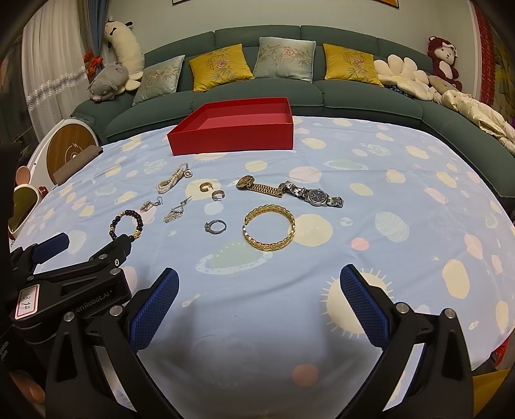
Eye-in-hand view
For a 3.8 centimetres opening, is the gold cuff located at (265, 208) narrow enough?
No
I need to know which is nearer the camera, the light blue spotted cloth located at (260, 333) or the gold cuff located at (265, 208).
The light blue spotted cloth
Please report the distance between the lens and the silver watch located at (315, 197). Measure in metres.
Around 0.235 metres
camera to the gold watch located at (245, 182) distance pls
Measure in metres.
Around 0.259 metres
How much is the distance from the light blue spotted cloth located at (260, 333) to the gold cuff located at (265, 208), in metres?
Around 0.141 metres
